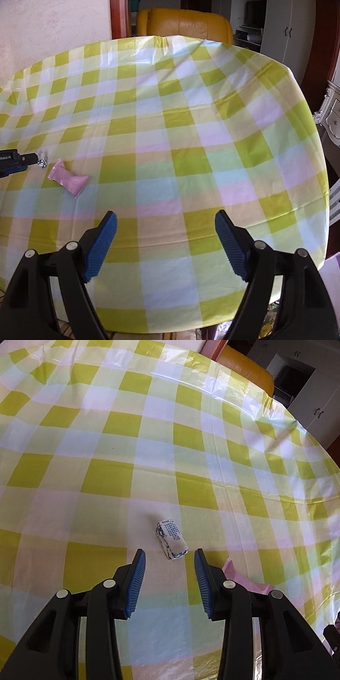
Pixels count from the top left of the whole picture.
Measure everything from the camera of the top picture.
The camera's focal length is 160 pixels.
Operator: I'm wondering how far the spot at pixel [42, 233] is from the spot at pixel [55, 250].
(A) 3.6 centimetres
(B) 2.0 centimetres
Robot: A
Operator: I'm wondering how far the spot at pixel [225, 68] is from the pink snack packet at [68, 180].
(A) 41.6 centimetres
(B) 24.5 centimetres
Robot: A
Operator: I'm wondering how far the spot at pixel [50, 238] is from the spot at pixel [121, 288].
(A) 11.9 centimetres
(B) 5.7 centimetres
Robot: A
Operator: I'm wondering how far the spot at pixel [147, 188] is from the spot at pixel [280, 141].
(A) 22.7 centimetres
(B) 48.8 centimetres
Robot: A
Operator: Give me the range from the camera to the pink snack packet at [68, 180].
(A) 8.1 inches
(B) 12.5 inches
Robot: A
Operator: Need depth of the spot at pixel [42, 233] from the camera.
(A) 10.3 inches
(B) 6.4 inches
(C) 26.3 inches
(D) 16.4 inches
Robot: B
